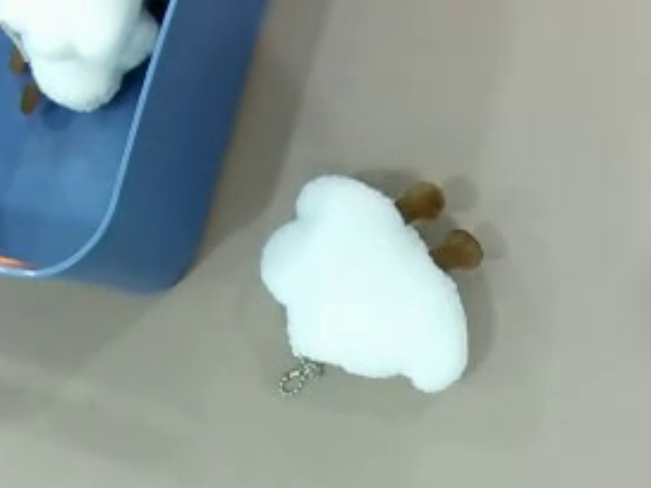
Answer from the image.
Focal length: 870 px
Q: How far is the tubs at 180,209 from where the picture was taken?
A: About 40.6 centimeters.
Q: What distance is there between the loose plush at 369,281 and the tubs at 180,209?
A: About 10.2 centimeters.
Q: What's the distance from my viewpoint to the loose plush at 369,281?
A: About 36.2 centimeters.
Q: camera to the surface at 460,309 distance pls
A: About 36.6 centimeters.
Q: Depth of the surface at 269,166 from the viewer?
A: About 43.7 centimeters.
Q: Does the gap between the lens and the surface at 254,120 exceed 20 centimeters? Yes or no?
A: Yes.
Q: Depth reading at the surface at 283,27?
A: About 45.4 centimeters.
Q: I'd like to know the distance between the surface at 254,120 and the surface at 207,266.
A: About 7.9 centimeters.
